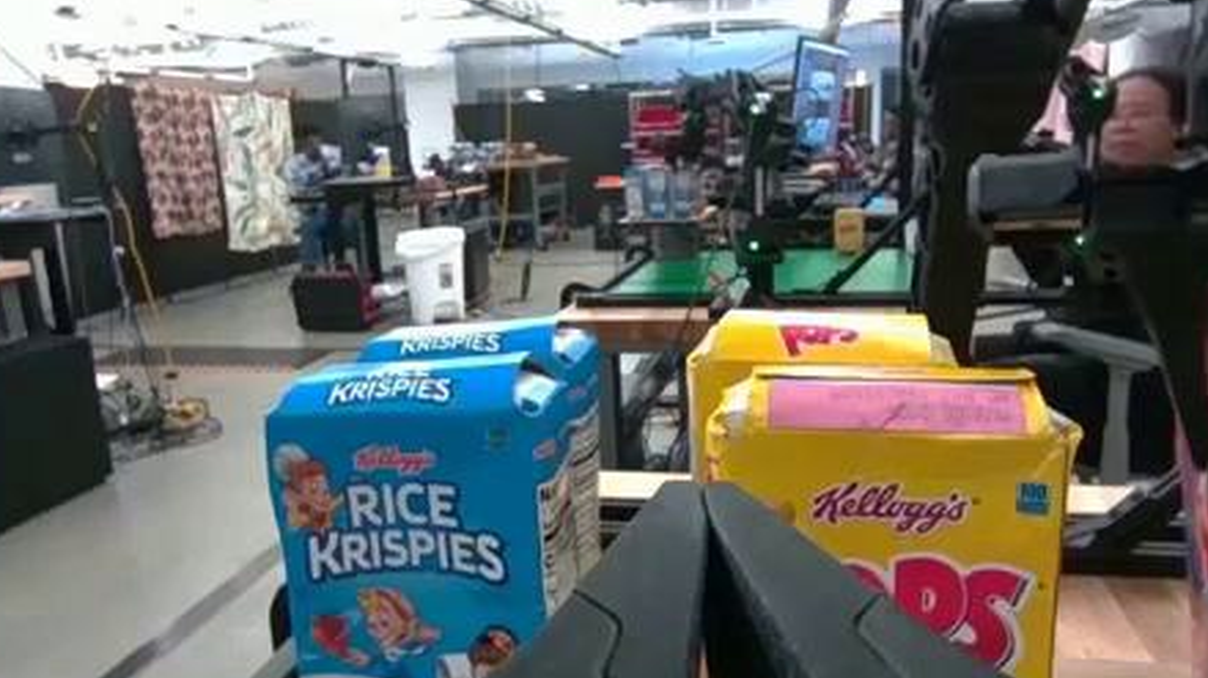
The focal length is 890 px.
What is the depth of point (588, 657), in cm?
6.3
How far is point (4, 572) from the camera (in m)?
2.841
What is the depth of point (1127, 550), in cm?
66.2
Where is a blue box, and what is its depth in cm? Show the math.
Pixel: (415, 454)
Opposite edges: (280, 538), (570, 518)
Apparent size = sqrt((570 - 280)^2 + (538 - 518)^2) = 291 px
Actual size ≈ 8.0 cm
Depth = focal length * actual size / apparent size = 890 * 8.0 / 291 = 24.5 cm
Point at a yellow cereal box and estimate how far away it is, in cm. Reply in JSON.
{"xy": [750, 339], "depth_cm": 27.1}
